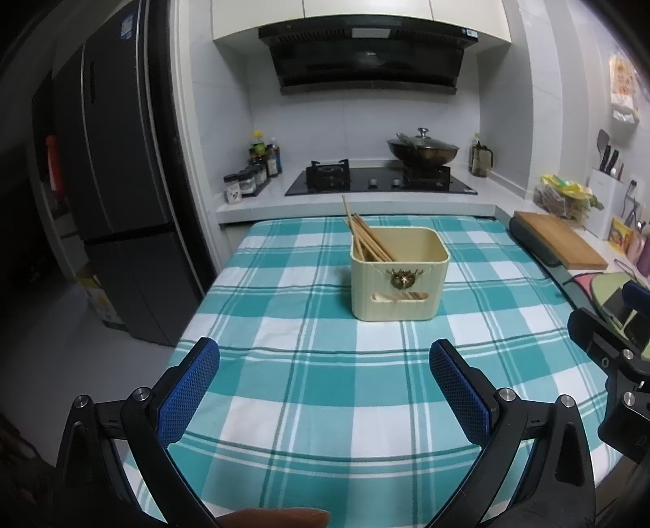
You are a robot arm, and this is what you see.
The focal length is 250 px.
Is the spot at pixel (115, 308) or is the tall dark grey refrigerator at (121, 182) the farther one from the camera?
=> Farther: the spot at pixel (115, 308)
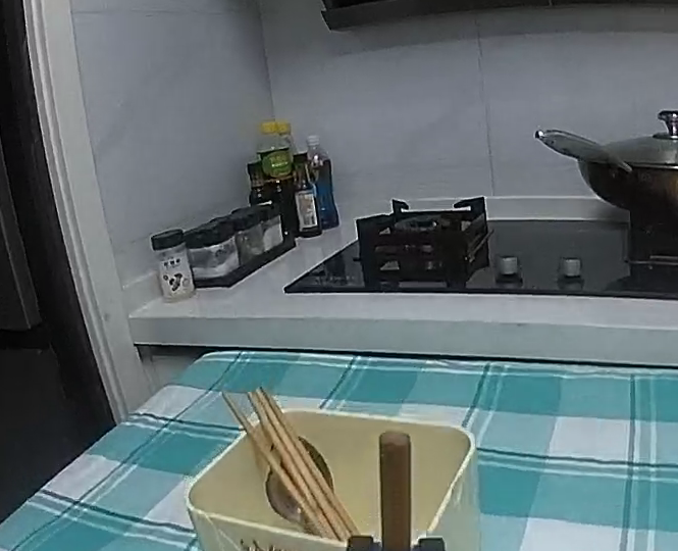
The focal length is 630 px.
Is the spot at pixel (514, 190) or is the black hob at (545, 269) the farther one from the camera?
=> Farther: the spot at pixel (514, 190)
